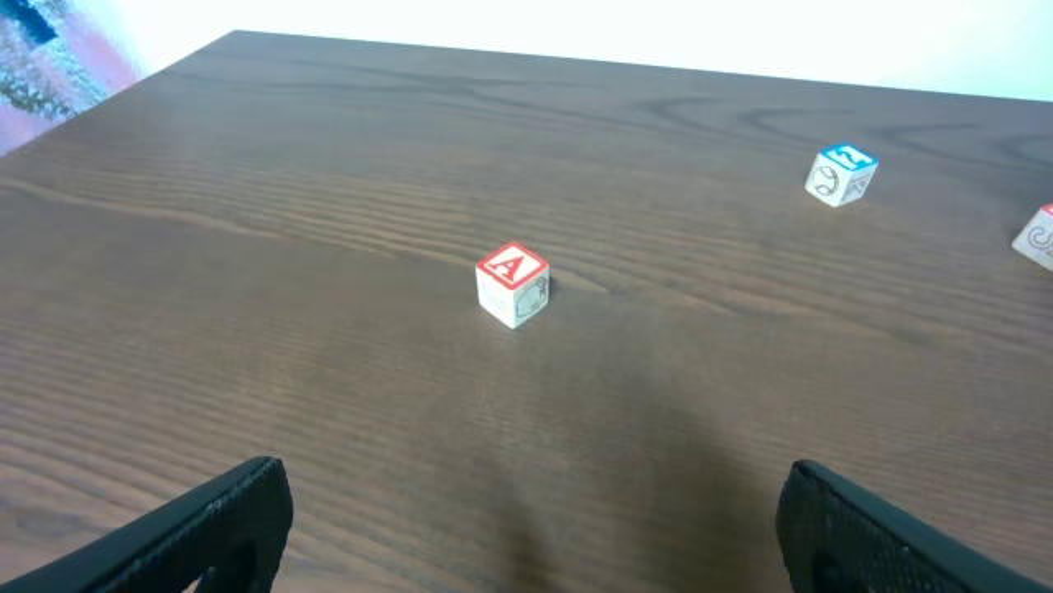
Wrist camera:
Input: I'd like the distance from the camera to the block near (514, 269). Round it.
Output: 0.29 metres
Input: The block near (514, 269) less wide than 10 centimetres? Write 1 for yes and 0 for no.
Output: 1
